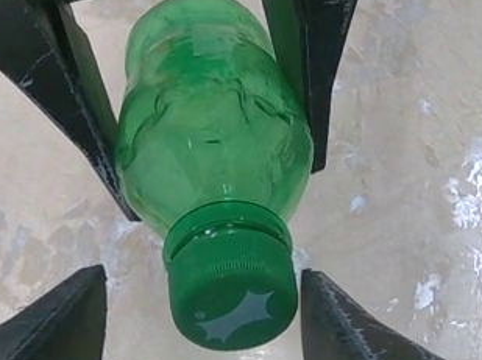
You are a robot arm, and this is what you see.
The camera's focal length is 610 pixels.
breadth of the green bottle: 5.6 centimeters
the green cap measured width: 2.8 centimeters
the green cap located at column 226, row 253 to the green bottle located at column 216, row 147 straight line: 3.8 centimeters
